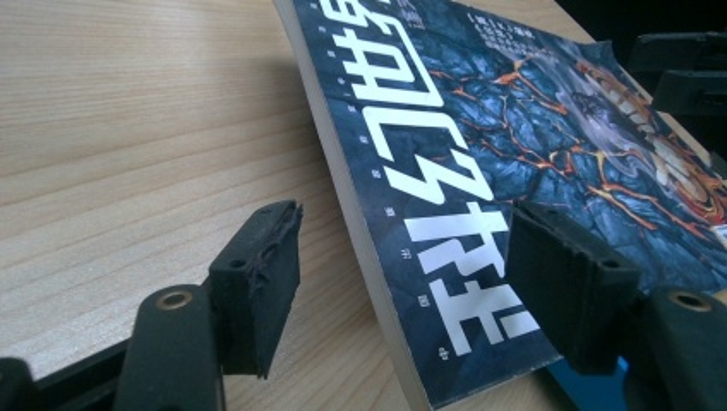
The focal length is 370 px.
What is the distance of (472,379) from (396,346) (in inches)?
0.76

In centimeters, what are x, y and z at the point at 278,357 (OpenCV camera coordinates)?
(-2.8, 5.1, 12.4)

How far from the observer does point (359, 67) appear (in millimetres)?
139

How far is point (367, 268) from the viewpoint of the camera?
0.10 meters

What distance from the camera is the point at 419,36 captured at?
17.1 cm

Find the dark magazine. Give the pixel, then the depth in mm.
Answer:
(515, 161), 146 mm

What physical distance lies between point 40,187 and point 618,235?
0.21m

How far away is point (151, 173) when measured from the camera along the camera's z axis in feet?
0.45

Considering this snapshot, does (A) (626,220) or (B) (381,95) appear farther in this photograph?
(A) (626,220)

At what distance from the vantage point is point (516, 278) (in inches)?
3.95

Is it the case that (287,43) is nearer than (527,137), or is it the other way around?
(527,137)

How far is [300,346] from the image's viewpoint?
129 millimetres

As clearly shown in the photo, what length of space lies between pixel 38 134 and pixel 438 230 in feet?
0.46

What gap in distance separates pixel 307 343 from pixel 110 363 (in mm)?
77

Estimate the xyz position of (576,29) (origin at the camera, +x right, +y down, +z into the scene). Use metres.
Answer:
(0.275, -0.224, 0.471)

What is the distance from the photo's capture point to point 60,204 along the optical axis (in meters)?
0.12

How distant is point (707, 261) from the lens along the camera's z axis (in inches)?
6.54

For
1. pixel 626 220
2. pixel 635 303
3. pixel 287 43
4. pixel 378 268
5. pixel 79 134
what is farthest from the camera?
pixel 287 43
